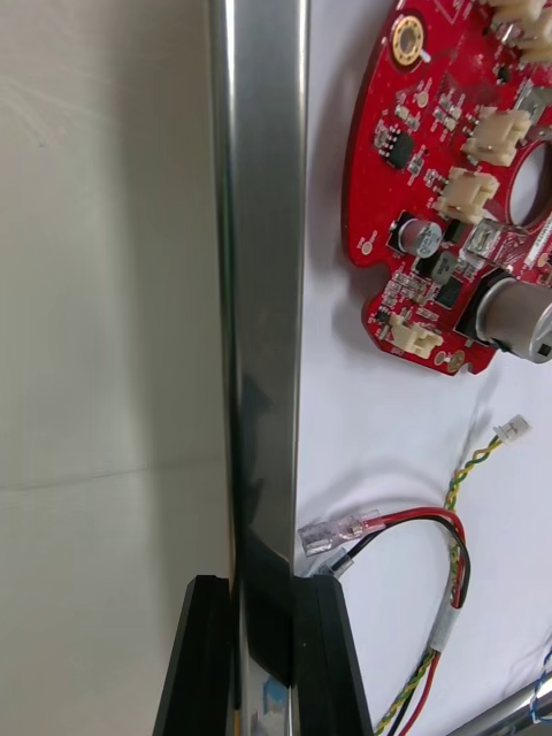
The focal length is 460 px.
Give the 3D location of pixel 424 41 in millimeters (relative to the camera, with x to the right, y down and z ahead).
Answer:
(37, -76, 104)

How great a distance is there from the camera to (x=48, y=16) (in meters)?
0.086

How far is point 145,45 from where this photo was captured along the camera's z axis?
92 millimetres

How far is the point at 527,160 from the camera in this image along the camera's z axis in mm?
131

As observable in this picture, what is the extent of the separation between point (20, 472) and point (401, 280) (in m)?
0.118

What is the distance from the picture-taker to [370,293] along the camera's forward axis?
0.433 feet

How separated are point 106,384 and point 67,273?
1.19 inches

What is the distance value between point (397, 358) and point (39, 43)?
12.0cm

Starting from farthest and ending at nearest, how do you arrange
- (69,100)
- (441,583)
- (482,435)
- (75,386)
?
(441,583) → (482,435) → (75,386) → (69,100)

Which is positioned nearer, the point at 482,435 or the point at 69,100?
the point at 69,100

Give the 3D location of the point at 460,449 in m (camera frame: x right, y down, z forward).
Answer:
(0.074, 0.031, 0.173)

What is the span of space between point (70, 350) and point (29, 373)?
0.012 m

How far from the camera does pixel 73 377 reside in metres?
0.116

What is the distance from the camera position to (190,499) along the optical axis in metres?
0.142

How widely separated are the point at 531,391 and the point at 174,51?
0.536 feet

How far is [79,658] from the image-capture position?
6.13 inches

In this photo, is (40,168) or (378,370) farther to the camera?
(378,370)

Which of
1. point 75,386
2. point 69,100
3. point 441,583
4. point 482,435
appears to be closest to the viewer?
point 69,100

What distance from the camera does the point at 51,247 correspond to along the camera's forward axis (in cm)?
10.2

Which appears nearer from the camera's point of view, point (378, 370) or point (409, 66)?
point (409, 66)

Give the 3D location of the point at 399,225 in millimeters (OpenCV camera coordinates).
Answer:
(36, -38, 121)

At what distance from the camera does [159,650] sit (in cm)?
16.5

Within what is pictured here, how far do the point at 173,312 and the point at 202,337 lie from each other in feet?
0.035
